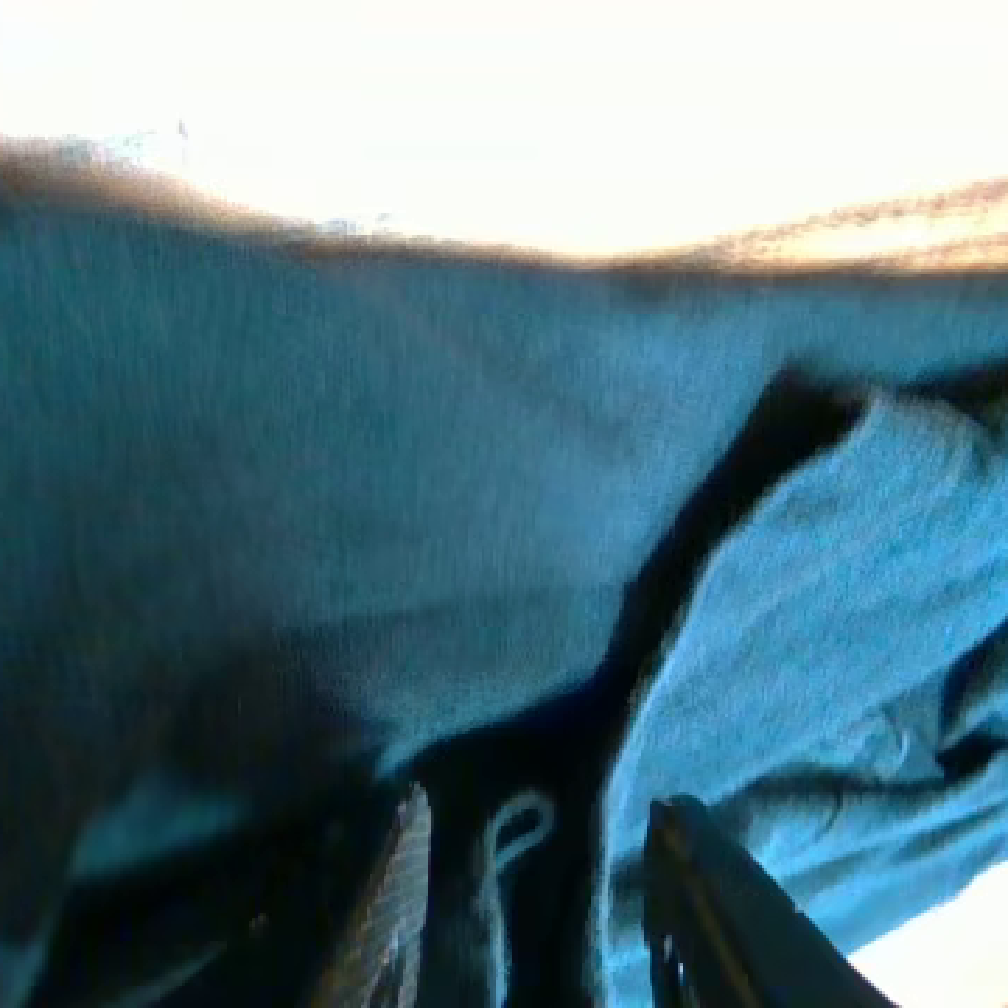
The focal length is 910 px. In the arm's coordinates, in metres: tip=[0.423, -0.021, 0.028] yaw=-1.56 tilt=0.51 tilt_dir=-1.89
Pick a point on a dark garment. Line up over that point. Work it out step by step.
Dark garment: pixel (177, 530)
Spot straight below the gripper: (405, 610)
Offset right in the picture ≈ -0.025 m
Offset up in the picture ≈ 0.020 m
Picture right, in the arm's axes = (cos(yaw), sin(yaw)) = (cos(-1.56), sin(-1.56)) = (0.011, -1.000)
Picture up, in the arm's axes = (-sin(yaw), cos(yaw)) = (1.000, 0.011)
Move = offset right · picture right + offset up · picture up = -0.025 · (0.011, -1.000) + 0.020 · (1.000, 0.011) = (0.020, 0.025) m
New position = tip + move = (0.423, -0.021) + (0.020, 0.025) = (0.443, 0.004) m
Length of the move = √(0.020² + 0.025²) = 0.032 m
Lined up already (within 0.02 m)? 0.032 ≥ 0.02, so no
